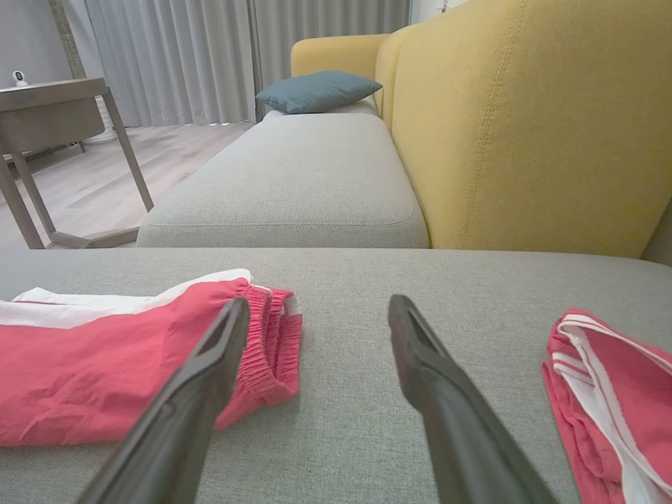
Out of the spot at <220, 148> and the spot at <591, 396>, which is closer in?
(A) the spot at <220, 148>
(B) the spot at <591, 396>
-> B
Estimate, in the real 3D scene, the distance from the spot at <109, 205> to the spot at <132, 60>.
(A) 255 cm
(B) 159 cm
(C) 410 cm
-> A
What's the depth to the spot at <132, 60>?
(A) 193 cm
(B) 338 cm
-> B
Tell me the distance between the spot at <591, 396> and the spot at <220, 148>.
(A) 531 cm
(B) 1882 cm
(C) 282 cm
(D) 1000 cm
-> C
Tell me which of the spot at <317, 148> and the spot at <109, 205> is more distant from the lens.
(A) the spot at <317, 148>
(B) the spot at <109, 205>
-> B
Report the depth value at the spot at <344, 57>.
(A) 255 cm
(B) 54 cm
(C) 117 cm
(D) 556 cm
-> A
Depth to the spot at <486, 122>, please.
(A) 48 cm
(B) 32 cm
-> A
